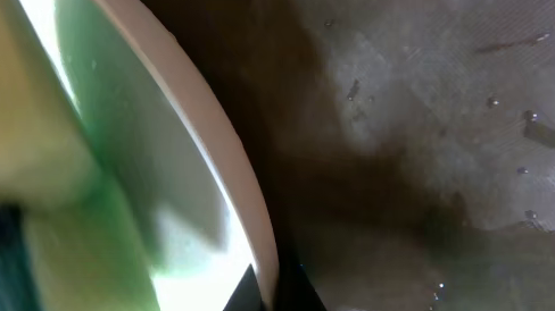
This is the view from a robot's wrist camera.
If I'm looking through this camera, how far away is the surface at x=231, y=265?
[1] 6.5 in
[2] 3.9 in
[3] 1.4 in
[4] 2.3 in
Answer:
[2]
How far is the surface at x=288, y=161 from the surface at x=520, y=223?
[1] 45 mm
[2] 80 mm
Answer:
[1]
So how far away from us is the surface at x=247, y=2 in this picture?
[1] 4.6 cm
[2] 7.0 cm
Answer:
[2]
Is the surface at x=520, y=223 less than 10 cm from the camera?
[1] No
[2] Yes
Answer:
[2]
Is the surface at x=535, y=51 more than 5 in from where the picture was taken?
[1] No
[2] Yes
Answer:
[1]
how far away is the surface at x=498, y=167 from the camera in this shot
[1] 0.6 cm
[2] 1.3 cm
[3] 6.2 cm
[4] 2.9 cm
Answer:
[3]
